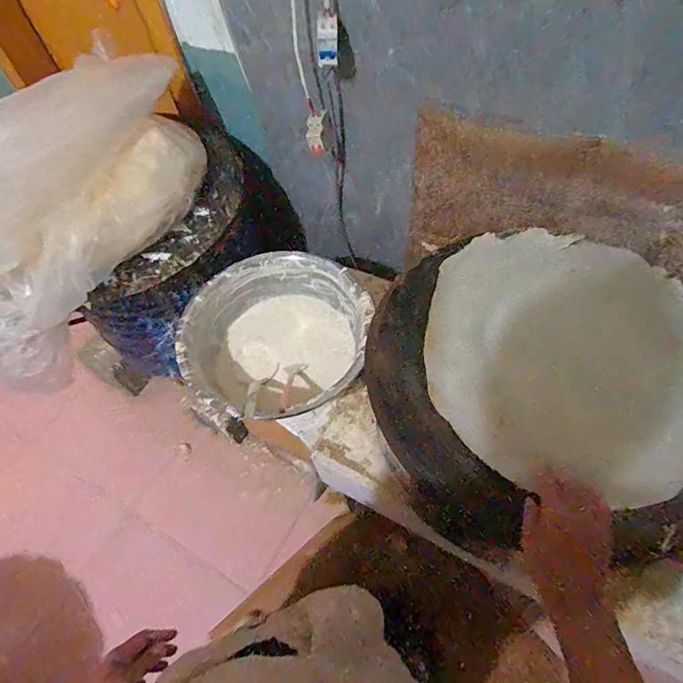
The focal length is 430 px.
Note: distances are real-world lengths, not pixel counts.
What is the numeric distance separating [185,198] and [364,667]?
89.5cm

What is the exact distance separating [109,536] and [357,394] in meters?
0.98

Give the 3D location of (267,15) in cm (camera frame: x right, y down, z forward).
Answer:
(-15.6, -68.7, 89.8)

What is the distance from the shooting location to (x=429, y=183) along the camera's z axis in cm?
97.6

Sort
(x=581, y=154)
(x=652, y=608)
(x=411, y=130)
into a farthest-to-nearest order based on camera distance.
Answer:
(x=411, y=130) > (x=581, y=154) > (x=652, y=608)

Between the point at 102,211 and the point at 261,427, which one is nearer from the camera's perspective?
the point at 102,211

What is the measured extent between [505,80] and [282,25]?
48.5 cm

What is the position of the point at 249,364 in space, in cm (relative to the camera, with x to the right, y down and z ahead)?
(-20.5, 5.0, 94.4)

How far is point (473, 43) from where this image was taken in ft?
2.47

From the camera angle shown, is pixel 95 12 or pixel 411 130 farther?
pixel 95 12

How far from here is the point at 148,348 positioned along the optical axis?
1124 millimetres

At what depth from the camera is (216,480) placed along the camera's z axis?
1.36 metres

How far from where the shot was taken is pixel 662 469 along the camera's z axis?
532 mm

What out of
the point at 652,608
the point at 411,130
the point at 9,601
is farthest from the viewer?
the point at 9,601

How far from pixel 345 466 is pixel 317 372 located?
208 millimetres

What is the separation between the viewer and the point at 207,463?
4.547 ft

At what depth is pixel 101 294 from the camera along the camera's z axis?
85.0 centimetres

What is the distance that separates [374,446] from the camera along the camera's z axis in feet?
2.76

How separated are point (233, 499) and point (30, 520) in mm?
639

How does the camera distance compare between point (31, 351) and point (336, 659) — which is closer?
point (336, 659)

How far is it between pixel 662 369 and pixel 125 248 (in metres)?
0.93

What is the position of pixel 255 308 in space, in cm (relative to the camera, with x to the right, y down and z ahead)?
(-20.7, -7.8, 102.3)

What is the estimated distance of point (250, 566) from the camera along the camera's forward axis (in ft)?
3.99
